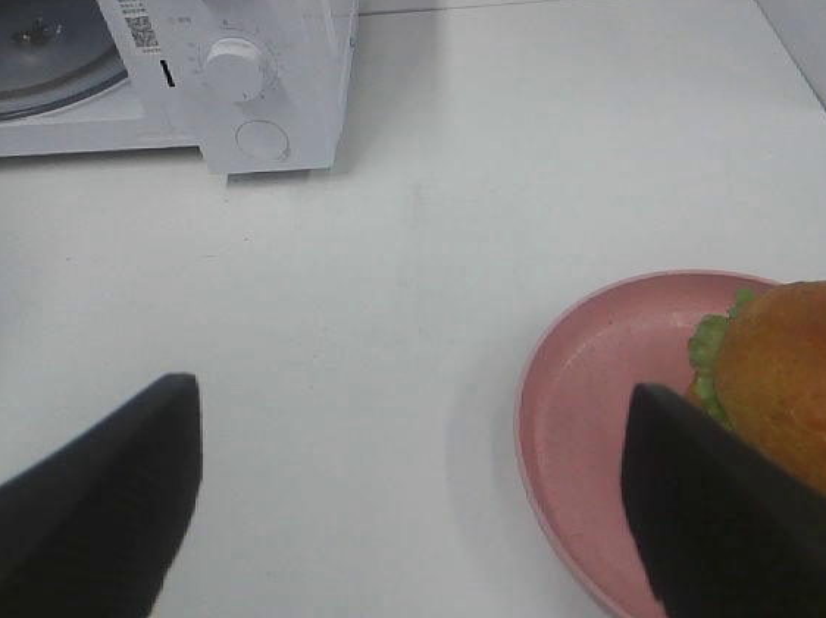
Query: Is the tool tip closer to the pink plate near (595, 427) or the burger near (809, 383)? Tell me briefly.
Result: The burger.
